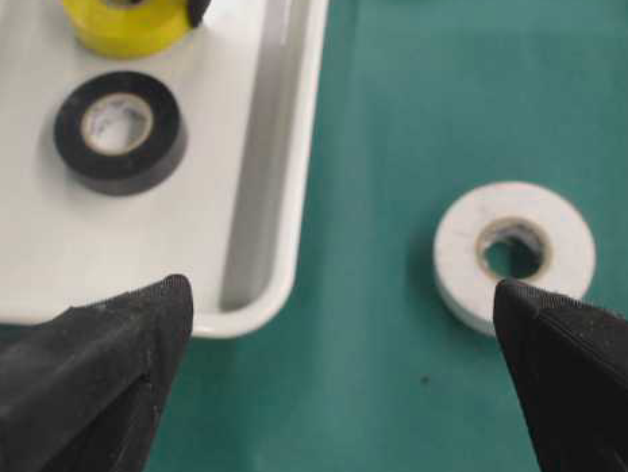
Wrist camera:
Let me know the depth of point (196, 62). Give it in inches. Just the number.
=> 19.6
Has point (69, 93) got more than 36 inches of space between it and the camera? Yes or no?
=> No.
the depth at point (374, 304) (inches)? Just the number.
=> 17.0
What's the length of the vector from point (592, 326) to point (230, 452) (inches)? Just the number.
=> 12.0
Tell me the distance from the viewpoint to point (41, 222). Give it in inches. Just the number.
=> 18.2
Is the gap between the camera and point (230, 452) smaller than 8 inches? Yes or no?
=> No.
